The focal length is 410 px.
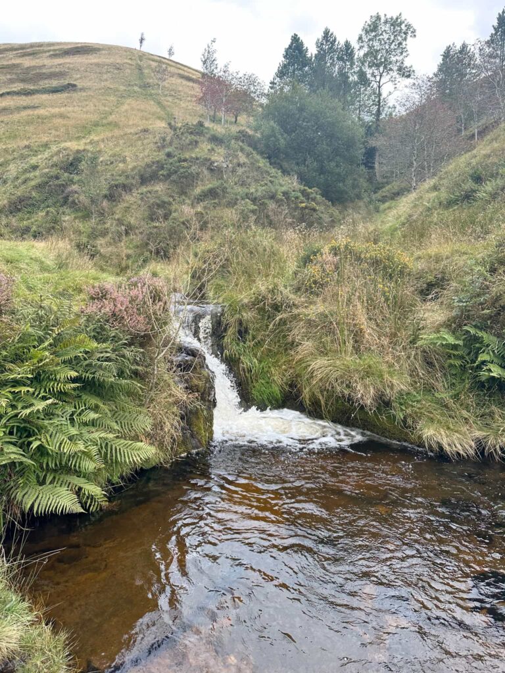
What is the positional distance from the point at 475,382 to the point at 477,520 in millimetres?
2763

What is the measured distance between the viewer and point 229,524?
180 inches

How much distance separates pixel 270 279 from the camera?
8805 millimetres

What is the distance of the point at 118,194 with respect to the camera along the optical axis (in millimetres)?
22641

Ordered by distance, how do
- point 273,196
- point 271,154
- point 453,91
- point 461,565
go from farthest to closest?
point 453,91 > point 271,154 > point 273,196 > point 461,565

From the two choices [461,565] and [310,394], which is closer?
[461,565]

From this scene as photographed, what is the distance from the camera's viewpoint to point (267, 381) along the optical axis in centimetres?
756

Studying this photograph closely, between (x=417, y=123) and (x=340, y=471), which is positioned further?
(x=417, y=123)

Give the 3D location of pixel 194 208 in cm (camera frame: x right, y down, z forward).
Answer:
(-291, -643, 2062)

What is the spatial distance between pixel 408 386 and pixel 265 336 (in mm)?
2761

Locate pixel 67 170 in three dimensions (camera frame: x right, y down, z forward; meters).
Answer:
(-11.57, -10.37, 25.75)

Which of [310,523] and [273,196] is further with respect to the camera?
[273,196]

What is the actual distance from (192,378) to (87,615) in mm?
3876

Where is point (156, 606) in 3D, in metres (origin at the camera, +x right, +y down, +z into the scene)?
(-0.81, 2.26, 3.45)

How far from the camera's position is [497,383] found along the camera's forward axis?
663 centimetres

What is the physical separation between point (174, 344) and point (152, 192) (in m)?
18.2

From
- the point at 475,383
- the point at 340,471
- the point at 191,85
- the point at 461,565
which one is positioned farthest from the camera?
the point at 191,85

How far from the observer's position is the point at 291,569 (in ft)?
12.9

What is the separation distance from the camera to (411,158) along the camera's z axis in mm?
29328

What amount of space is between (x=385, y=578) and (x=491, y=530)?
1.54m

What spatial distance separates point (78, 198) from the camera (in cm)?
2214

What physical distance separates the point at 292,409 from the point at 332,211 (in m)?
19.0

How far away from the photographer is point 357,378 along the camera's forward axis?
6.73m
